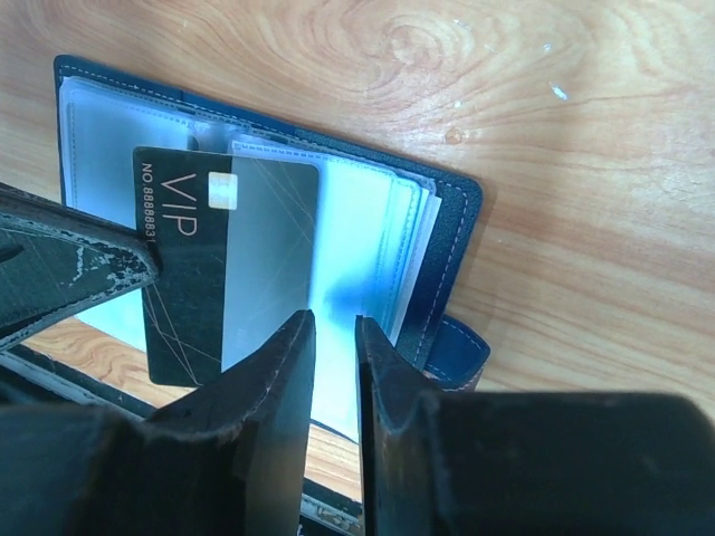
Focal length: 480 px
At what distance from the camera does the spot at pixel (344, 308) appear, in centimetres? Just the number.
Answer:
15.5
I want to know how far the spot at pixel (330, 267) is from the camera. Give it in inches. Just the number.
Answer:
5.9
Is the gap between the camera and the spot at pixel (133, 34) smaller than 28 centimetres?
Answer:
Yes
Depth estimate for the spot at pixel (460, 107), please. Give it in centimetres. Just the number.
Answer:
12.6
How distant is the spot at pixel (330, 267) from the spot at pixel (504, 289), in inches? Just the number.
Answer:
2.1
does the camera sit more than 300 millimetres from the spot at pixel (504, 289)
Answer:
No
